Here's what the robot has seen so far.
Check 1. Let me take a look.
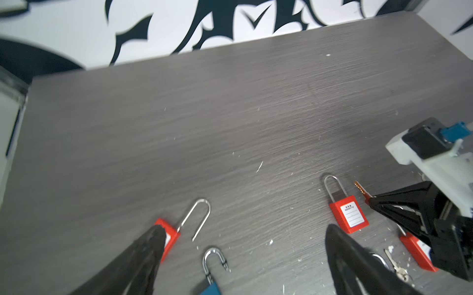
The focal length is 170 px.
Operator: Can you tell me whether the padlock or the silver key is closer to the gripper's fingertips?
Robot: the padlock
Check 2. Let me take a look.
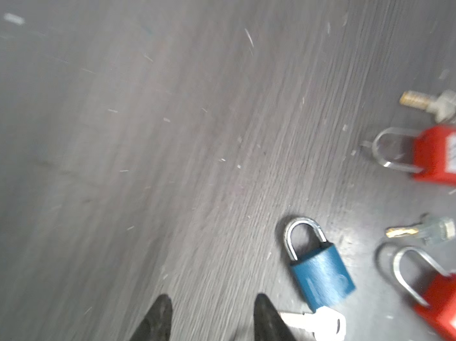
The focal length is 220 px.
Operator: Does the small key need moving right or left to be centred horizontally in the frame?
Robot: left
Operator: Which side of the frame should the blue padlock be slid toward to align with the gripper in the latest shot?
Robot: left
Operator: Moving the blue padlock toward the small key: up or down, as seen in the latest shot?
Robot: down
